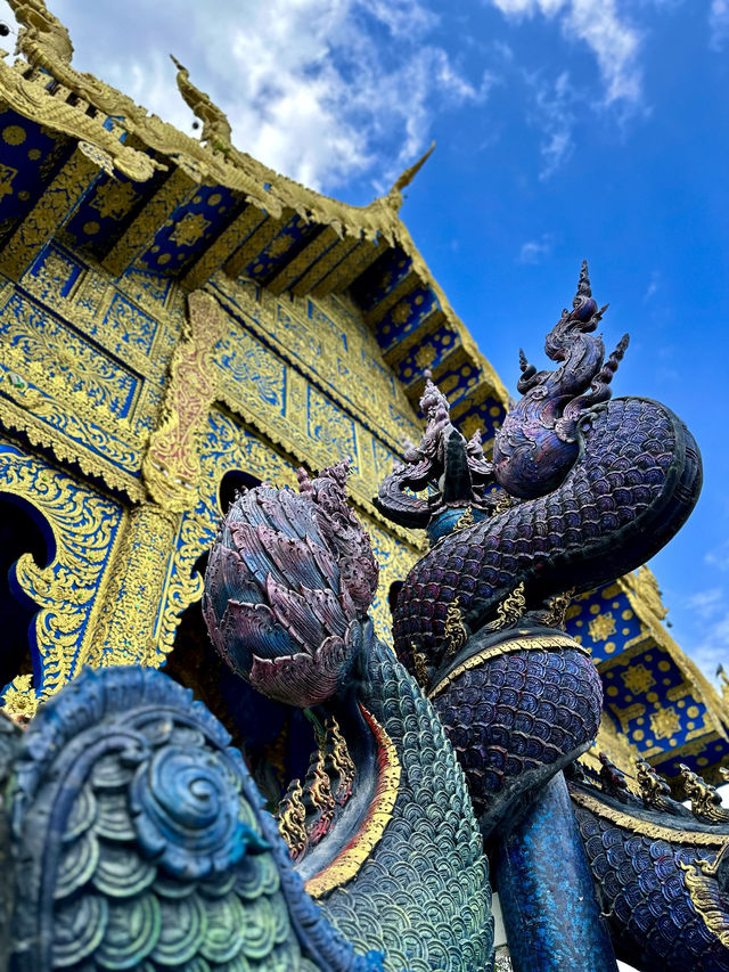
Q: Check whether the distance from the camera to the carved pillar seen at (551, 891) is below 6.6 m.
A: yes
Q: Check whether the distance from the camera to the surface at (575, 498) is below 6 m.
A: yes
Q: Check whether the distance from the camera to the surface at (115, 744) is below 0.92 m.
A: no
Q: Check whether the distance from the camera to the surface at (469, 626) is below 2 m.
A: no
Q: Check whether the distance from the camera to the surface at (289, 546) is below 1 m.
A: no
